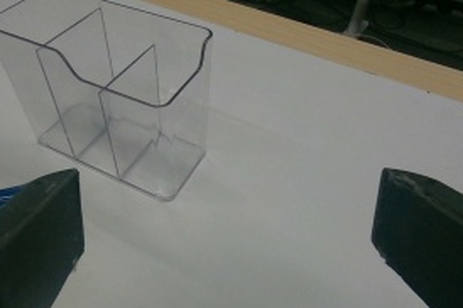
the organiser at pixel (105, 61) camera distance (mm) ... 264
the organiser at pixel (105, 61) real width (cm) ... 13.6
